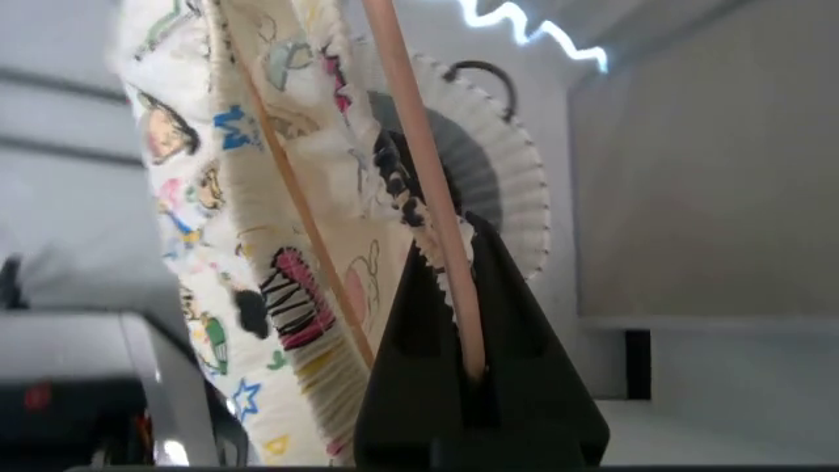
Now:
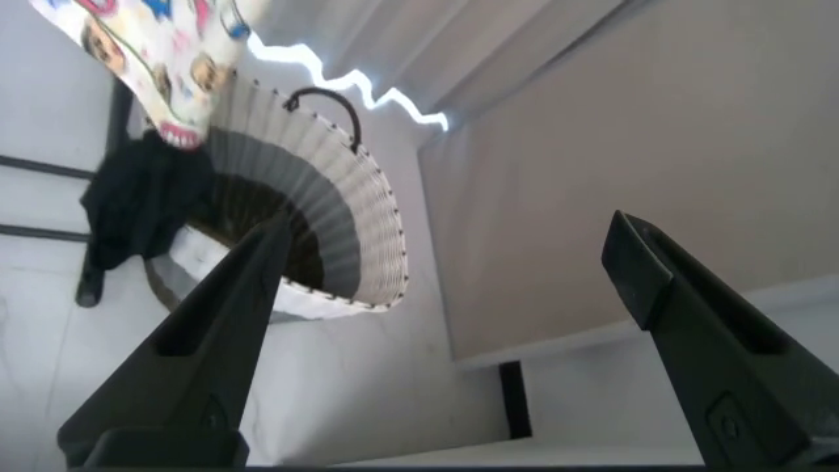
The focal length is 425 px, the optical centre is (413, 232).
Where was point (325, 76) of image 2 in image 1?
[478, 12]
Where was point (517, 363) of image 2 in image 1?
[646, 333]
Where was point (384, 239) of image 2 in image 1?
[528, 210]
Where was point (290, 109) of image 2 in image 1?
[448, 80]
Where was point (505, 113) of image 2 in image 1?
[680, 55]
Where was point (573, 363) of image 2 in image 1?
[712, 342]
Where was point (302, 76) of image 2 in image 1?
[453, 15]
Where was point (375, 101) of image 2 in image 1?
[528, 36]
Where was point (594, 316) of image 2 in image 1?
[749, 303]
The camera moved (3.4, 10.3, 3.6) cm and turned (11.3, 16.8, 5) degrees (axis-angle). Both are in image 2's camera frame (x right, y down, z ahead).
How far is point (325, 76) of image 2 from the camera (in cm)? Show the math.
Match in image 1: (478, 12)
Lens distortion: small
Without the rotation = (478, 12) rotated by (-11.3, -16.8, -5) degrees = (337, 110)
Shift in y = 110 − 76 = 34 px
Pixels from centre = 110 − 232 = -122 px
Depth = (focal length × move down − pixels from centre × move ahead) ÷ shift = (425 × 10.3 − (-122) × 3.6) ÷ 34 = (4377.5 − (-439.2)) ÷ 34 = 4816.7 ÷ 34 = 141.7 cm
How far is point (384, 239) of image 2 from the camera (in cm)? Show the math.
Match in image 1: (528, 210)
Lens distortion: small
Without the rotation = (528, 210) rotated by (-11.3, -16.8, -5) degrees = (402, 290)
Shift in y = 290 − 239 = 51 px
Pixels from centre = 290 − 232 = 58 px
Depth = (focal length × move down − pixels from centre × move ahead) ÷ shift = (425 × 10.3 − 58 × 3.6) ÷ 51 = (4377.5 − 208.8) ÷ 51 = 4168.7 ÷ 51 = 81.7 cm
